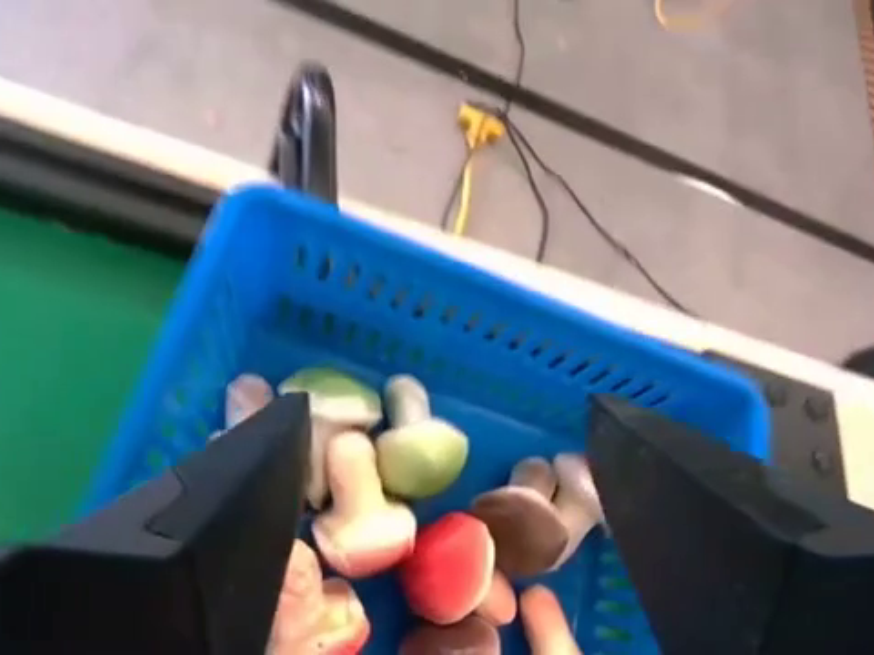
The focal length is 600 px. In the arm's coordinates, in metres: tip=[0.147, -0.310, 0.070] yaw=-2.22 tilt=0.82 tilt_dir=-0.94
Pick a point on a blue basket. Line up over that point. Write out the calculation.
Blue basket: pixel (428, 346)
Where the gripper would land: (383, 476)
Gap right in the image ≈ 0.012 m
Gap up in the image ≈ 0.038 m
Image right, in the arm's axes = (cos(yaw), sin(yaw)) = (cos(-2.22), sin(-2.22)) = (-0.605, -0.797)
Image up, in the arm's axes = (-sin(yaw), cos(yaw)) = (0.797, -0.605)
Move = gap right × image right + gap up × image up = 0.012 × (-0.605, -0.797) + 0.038 × (0.797, -0.605) = (0.023, -0.033) m
Target = tip + move = (0.147, -0.310) + (0.023, -0.033) = (0.170, -0.343) m
Length of the move = √(0.023² + (-0.033)²) = 0.040 m
Lined up before moving (within 0.02 m)? 0.040 ≥ 0.02, so no
